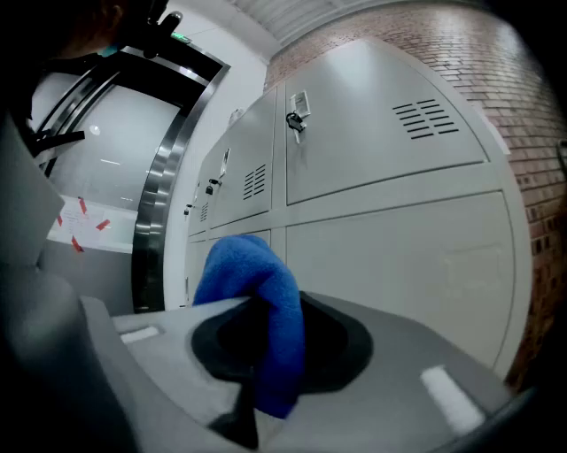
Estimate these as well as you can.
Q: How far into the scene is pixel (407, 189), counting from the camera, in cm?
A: It's about 10 cm away.
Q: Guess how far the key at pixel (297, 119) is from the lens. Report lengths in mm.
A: Depth: 172 mm.
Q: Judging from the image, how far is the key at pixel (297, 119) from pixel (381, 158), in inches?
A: Close to 5 in.
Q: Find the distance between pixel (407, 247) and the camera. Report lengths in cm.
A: Roughly 9 cm.
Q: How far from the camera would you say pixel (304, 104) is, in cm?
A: Roughly 21 cm.
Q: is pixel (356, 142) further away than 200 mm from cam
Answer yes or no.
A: no
